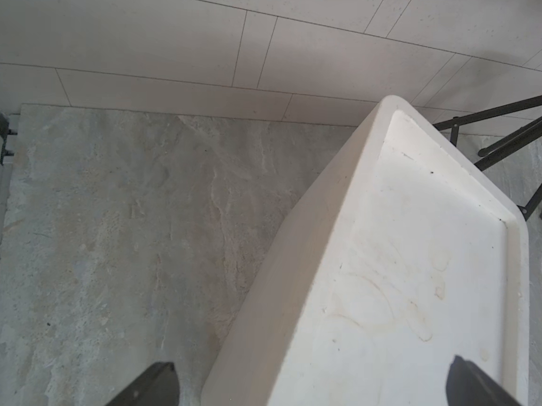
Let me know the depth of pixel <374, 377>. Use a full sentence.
The estimated depth of pixel <374, 377> from the camera is 8 inches.
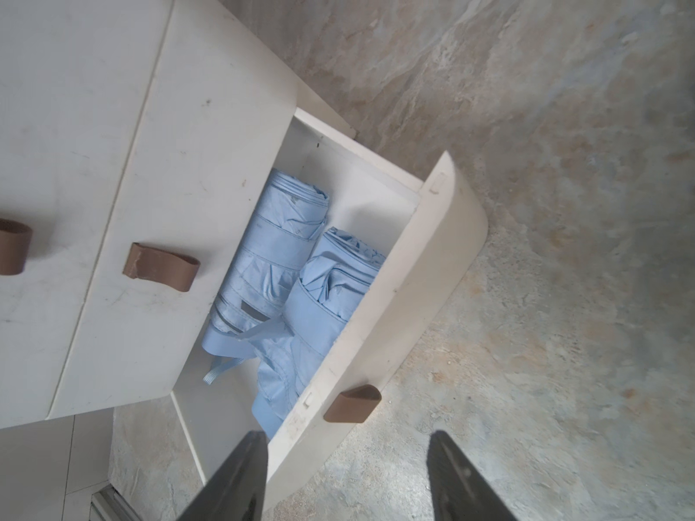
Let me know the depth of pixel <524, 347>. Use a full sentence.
The estimated depth of pixel <524, 347> from the camera is 7 inches.
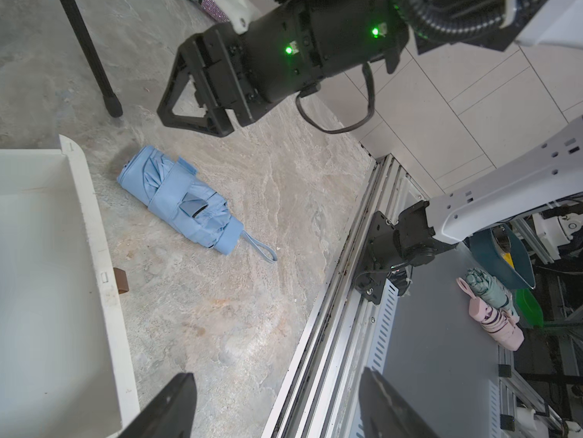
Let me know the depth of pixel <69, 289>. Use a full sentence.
The estimated depth of pixel <69, 289> from the camera is 10 inches.
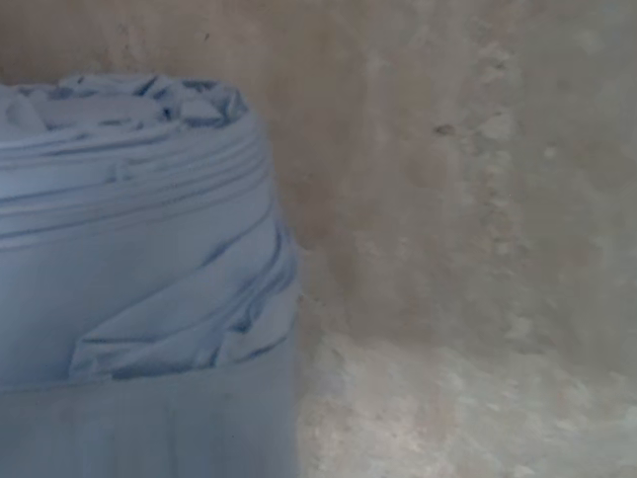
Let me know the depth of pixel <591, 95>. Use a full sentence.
The estimated depth of pixel <591, 95> from the camera is 5 inches.
